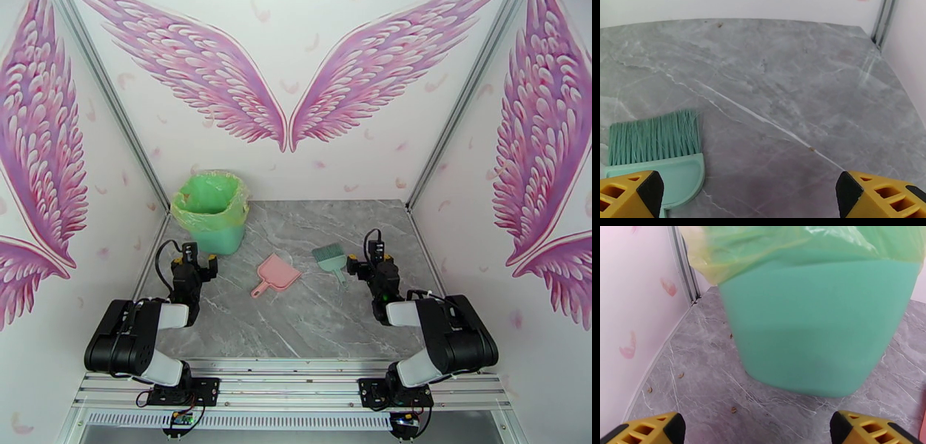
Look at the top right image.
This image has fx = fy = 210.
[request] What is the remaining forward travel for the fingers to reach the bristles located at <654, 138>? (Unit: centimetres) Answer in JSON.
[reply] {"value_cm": 10.6}
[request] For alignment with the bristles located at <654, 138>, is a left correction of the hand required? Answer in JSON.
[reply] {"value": true}
